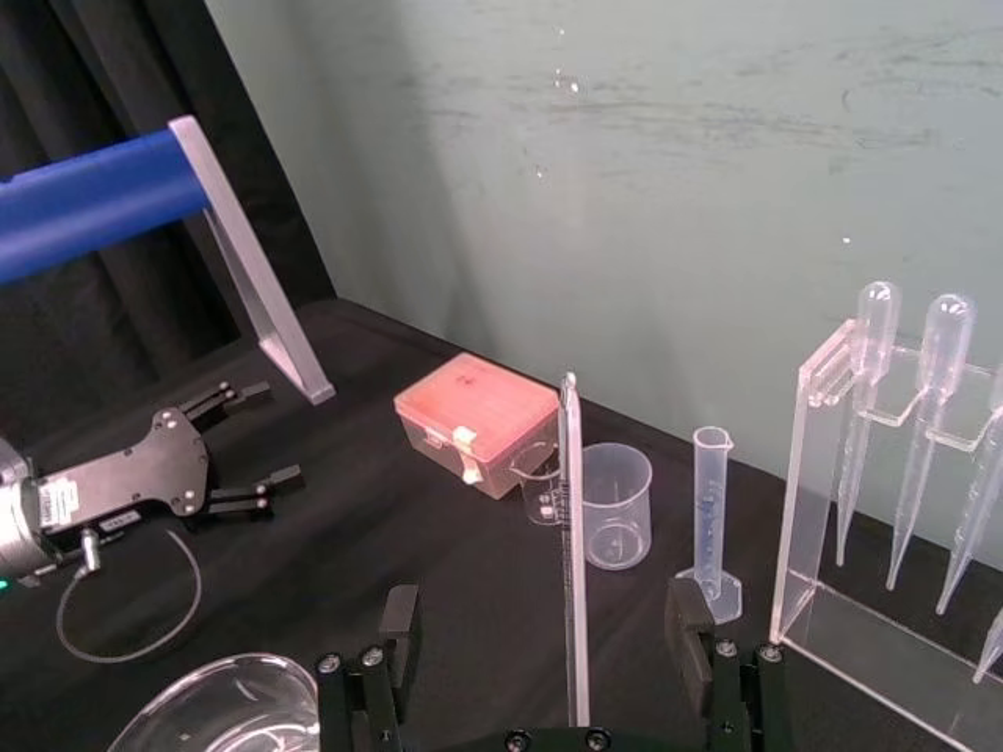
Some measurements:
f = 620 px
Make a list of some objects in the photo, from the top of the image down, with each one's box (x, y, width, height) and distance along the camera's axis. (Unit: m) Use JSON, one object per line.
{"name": "clear plastic pipette", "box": [835, 282, 66, 284], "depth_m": 0.229}
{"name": "clear plastic graduated cylinder", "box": [771, 282, 232, 468], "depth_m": 0.291}
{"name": "clear plastic pipette", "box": [885, 295, 90, 294], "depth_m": 0.205}
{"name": "clear acrylic rack", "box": [771, 320, 232, 432], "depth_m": 0.343}
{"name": "red plastic box", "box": [395, 354, 163, 146], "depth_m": 0.483}
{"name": "clear plastic beaker", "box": [511, 442, 48, 83], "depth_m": 0.453}
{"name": "clear plastic beaker", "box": [583, 443, 69, 127], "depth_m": 0.413}
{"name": "clear plastic beaker", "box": [108, 653, 212, 99], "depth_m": 0.275}

